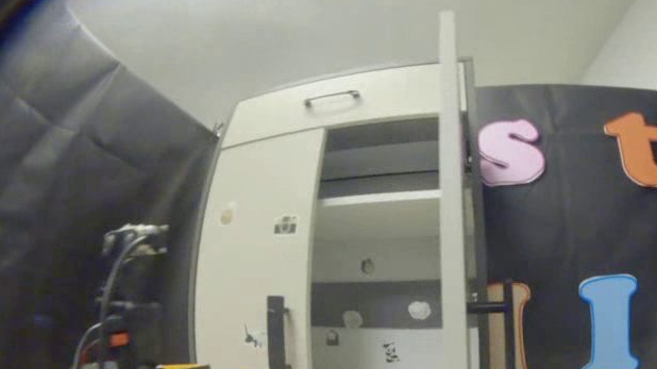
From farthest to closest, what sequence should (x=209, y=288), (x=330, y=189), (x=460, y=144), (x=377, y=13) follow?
(x=377, y=13)
(x=330, y=189)
(x=209, y=288)
(x=460, y=144)

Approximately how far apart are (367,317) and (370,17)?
1805 mm

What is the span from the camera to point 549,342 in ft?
1.789

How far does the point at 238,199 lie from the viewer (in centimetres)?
54.5

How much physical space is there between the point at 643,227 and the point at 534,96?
0.518 meters

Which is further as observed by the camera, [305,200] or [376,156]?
[376,156]

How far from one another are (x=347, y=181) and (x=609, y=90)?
31.46 inches

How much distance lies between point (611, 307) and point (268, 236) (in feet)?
2.388

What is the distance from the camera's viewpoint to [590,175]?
642 millimetres

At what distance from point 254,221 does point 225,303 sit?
14.2 cm

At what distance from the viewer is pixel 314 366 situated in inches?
25.76

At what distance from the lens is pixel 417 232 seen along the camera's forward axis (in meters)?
0.651

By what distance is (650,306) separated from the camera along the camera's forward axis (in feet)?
1.473

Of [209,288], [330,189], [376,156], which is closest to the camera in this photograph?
[209,288]

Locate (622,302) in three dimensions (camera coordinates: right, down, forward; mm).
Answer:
(633, 275, 491)

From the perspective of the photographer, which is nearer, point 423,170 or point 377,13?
point 423,170

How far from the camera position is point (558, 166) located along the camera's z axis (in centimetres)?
69.3

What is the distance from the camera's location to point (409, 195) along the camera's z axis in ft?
1.621

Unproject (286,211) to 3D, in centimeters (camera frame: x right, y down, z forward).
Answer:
(-6.2, 4.1, 49.7)

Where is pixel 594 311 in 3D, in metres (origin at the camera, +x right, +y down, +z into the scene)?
(0.569, 0.300, 0.519)

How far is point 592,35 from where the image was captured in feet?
5.019

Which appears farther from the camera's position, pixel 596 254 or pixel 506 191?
pixel 506 191

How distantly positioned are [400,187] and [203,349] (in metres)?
0.524
